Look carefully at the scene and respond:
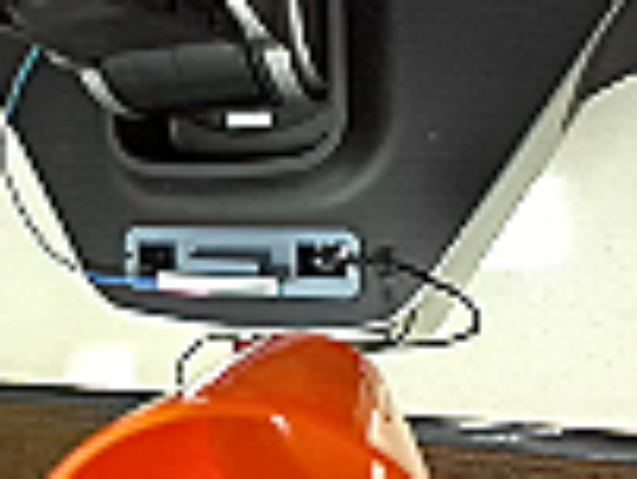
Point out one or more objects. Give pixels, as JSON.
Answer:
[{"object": "orange bowl", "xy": [242, 469]}]

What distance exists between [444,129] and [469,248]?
0.100 meters

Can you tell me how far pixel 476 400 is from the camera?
0.773m

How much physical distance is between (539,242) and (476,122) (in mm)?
365

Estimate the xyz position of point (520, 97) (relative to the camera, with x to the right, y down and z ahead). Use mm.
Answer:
(136, -96, 386)

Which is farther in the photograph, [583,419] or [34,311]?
[34,311]

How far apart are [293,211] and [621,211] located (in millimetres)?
437

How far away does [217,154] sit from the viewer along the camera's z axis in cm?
51.9

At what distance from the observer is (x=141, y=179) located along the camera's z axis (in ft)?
1.681

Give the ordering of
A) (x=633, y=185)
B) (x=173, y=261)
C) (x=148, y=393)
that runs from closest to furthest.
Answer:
1. (x=173, y=261)
2. (x=633, y=185)
3. (x=148, y=393)

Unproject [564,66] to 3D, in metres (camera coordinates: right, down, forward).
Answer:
(0.162, -0.115, 0.378)

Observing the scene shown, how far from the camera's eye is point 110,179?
0.528 meters

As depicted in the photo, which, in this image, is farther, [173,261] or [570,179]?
[570,179]

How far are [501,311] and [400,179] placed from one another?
0.398 metres

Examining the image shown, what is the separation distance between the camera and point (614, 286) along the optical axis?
687 millimetres

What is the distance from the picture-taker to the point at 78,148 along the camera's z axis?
541 mm

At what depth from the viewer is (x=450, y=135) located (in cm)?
40.1

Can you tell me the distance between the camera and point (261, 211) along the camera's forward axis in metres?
0.462
